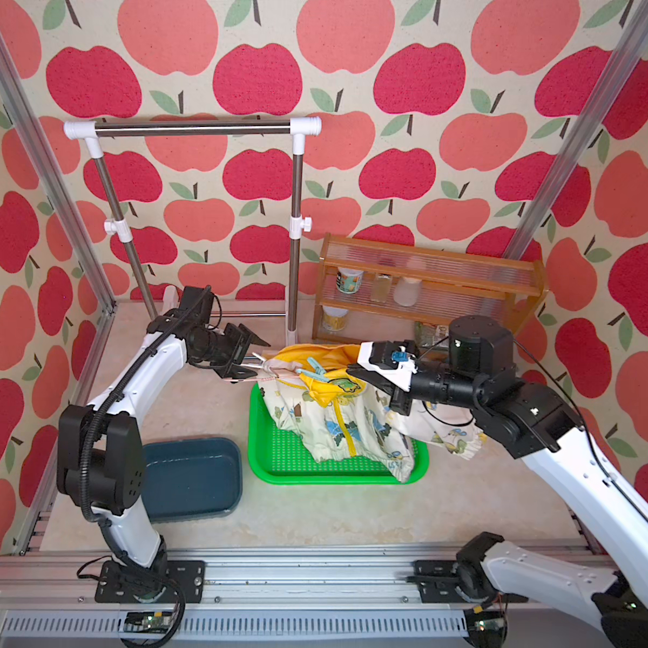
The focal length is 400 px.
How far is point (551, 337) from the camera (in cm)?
97.6
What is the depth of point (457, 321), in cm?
50.9
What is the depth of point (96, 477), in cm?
48.6
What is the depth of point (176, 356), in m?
0.62
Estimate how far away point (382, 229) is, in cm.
107.5
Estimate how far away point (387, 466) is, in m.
0.81
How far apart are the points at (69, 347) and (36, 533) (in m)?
0.45
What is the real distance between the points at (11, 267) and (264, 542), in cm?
76.1
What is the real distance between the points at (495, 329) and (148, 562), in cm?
62.0
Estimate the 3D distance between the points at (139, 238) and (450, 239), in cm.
86.7
